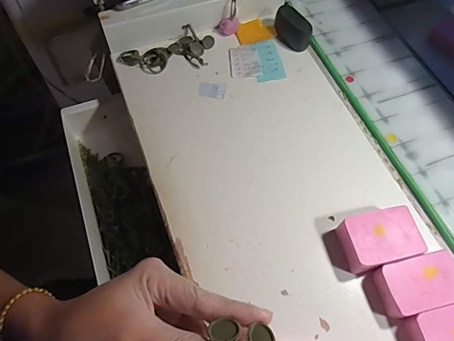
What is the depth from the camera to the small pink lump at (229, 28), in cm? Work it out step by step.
Edges: (217, 26), (239, 26)
Real span across the view ≈ 2.9 cm
Span in the image = 239 - 217 = 22 px
Focal length ≈ 360 px
Distance from the camera = focal length × real span / span in the image = 360 × 2.9 / 22 = 47.5 cm
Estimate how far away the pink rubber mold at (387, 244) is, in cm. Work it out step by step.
Edges: (342, 247), (416, 224)
Real span across the view ≈ 7.6 cm
Span in the image = √((416 - 342)² + (247 - 224)²) = 77 px
Distance from the camera = focal length × real span / span in the image = 360 × 7.6 / 77 = 35.5 cm
